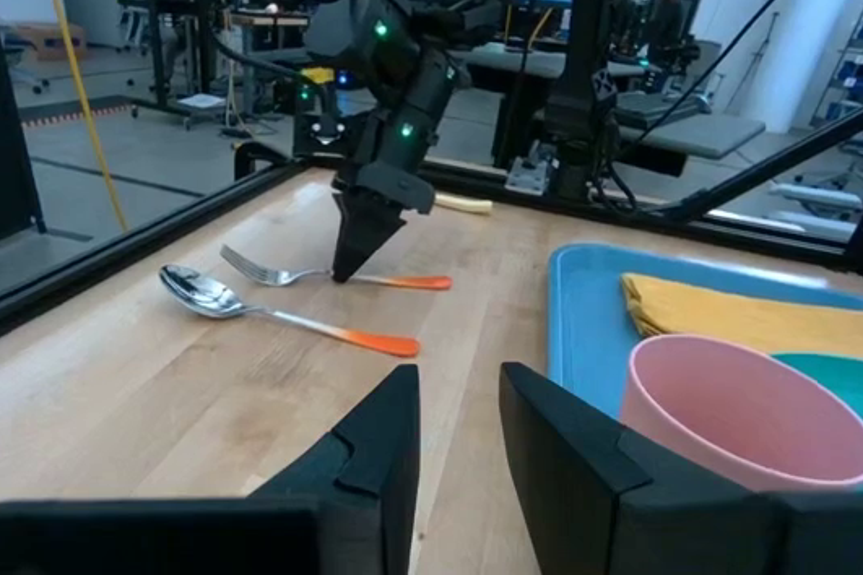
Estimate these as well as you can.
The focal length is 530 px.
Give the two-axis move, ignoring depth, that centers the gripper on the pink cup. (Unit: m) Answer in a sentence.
To line the gripper up with the pink cup, it should move 0.125 meters to the right and 0.069 meters down.
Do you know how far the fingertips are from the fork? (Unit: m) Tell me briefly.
Straight-line range from the fingertips to the fork: 0.372 meters.
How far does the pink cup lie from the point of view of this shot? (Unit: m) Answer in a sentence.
The pink cup is at a depth of 0.228 meters.
